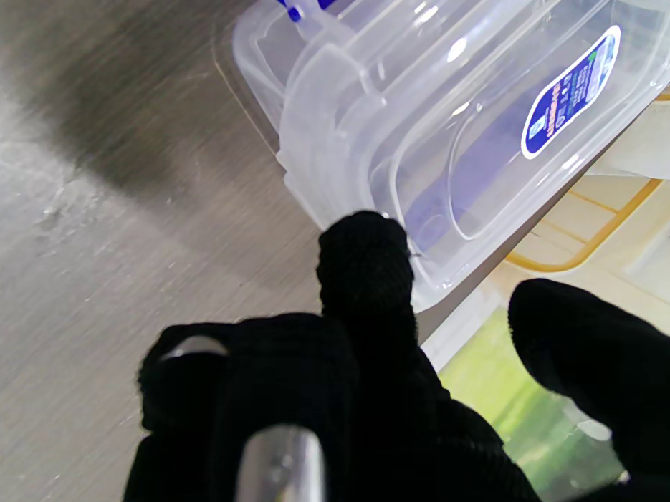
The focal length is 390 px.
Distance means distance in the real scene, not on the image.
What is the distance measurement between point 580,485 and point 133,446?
1.120 feet

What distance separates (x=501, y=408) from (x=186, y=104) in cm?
37.8

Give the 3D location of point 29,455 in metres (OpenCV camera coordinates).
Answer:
(-0.140, 0.094, 0.186)

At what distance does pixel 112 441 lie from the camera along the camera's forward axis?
218mm

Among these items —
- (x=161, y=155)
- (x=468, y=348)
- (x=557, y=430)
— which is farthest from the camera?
(x=468, y=348)

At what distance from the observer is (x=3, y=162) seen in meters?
0.12

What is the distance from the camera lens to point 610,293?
36.3 cm

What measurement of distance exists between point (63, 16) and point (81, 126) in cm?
3.0

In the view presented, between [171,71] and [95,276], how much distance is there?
8.4cm

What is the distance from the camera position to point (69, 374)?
0.17 meters

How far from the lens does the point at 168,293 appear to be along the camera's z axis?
18.4cm

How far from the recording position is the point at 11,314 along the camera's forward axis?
0.14 metres

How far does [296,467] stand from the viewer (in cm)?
4.2

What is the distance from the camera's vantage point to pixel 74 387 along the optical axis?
18.1cm

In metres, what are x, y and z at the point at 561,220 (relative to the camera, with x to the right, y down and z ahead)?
(0.258, -0.034, 0.433)

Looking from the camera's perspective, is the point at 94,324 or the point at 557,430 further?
the point at 557,430

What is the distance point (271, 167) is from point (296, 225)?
0.136 feet

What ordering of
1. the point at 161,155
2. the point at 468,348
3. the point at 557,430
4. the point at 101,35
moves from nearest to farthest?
the point at 101,35 → the point at 161,155 → the point at 557,430 → the point at 468,348

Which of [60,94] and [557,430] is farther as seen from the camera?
[557,430]

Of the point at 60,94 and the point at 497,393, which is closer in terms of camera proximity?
the point at 60,94

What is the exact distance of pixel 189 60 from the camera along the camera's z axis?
0.13 metres

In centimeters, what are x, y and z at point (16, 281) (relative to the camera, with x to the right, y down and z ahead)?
(-11.0, 1.1, 13.9)

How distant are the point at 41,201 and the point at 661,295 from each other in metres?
0.45
